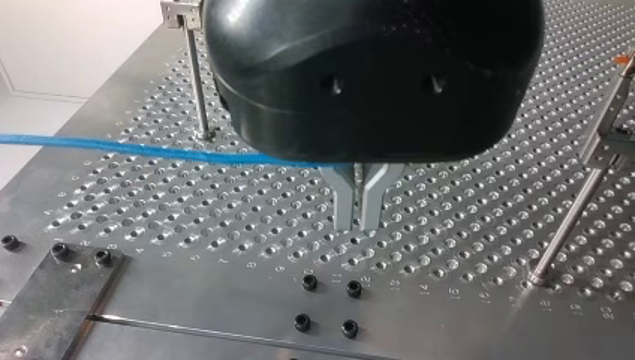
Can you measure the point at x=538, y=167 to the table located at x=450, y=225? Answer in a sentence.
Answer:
The distance separating the point at x=538, y=167 and the table located at x=450, y=225 is roughly 4.8in.
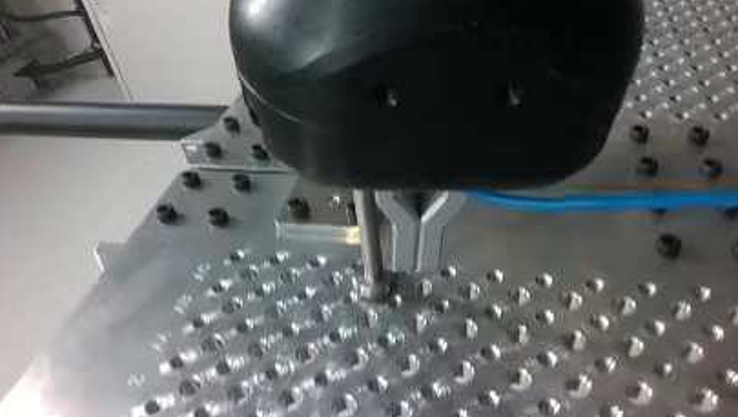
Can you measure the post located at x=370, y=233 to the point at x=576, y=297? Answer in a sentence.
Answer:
The distance separating the post located at x=370, y=233 and the point at x=576, y=297 is roughly 3.5in.
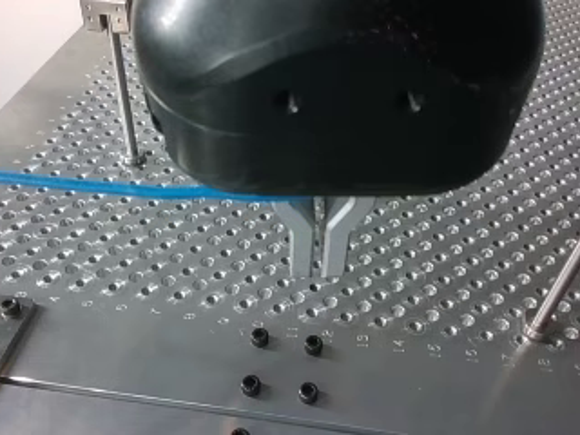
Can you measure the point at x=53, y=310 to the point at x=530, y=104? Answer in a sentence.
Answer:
The distance separating the point at x=53, y=310 and the point at x=530, y=104 is roughly 17.8in.
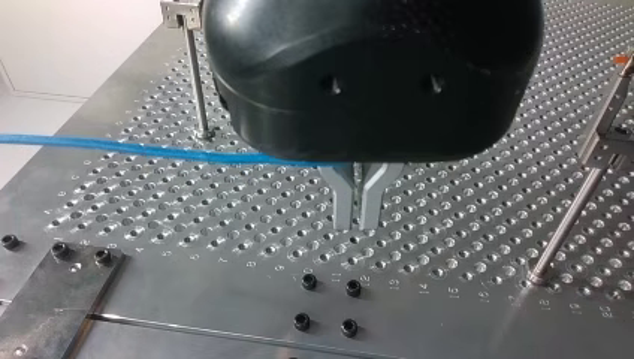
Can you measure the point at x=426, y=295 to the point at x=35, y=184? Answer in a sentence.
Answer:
The distance separating the point at x=426, y=295 and the point at x=35, y=184 is roughly 12.5in.
